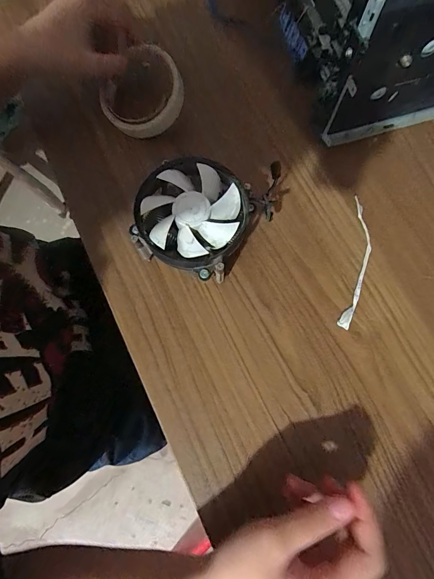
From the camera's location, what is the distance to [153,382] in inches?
11.99

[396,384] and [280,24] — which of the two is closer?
[396,384]

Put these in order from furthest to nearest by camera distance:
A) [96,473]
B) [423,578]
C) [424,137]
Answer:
1. [96,473]
2. [424,137]
3. [423,578]

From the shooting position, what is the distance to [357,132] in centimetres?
35.0

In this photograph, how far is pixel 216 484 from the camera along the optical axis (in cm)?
28.3

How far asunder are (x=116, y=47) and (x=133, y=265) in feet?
0.791

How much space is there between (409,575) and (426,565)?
17 millimetres

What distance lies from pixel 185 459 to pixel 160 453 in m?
0.810

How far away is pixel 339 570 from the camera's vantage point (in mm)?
203

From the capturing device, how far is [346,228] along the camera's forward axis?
1.102ft

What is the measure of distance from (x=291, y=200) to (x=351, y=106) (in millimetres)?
102

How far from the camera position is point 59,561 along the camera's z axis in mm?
285

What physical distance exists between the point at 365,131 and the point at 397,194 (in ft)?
0.250

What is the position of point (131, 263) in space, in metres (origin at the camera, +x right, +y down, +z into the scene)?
(-0.086, -0.026, 0.330)

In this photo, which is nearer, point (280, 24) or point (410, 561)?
point (410, 561)

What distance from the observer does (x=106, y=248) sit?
33.4cm

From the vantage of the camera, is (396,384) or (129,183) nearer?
(396,384)

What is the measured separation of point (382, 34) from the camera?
24.0 centimetres

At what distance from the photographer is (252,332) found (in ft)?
1.037

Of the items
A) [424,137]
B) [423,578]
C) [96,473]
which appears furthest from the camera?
[96,473]

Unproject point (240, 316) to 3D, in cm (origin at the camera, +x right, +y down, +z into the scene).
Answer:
(2.3, 2.7, 31.9)

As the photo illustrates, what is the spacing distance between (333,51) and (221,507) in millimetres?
406

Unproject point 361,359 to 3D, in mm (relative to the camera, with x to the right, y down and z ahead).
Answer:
(136, 66, 307)
